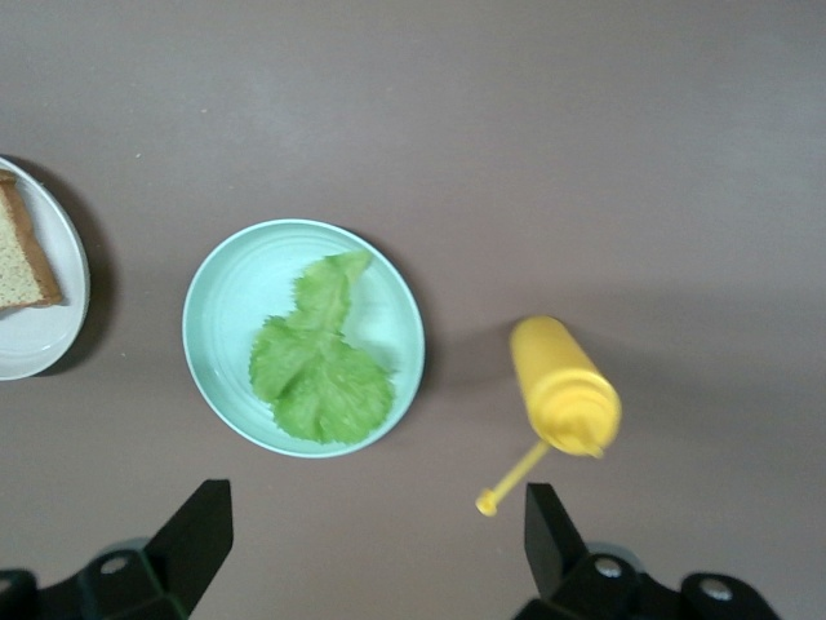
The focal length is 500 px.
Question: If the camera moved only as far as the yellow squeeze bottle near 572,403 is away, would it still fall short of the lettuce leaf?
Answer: yes

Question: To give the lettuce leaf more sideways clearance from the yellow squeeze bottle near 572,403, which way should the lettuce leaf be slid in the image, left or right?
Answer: left

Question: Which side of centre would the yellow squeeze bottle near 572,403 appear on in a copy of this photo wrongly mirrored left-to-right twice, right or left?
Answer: right

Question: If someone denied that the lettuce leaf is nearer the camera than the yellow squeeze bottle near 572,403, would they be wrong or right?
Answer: right

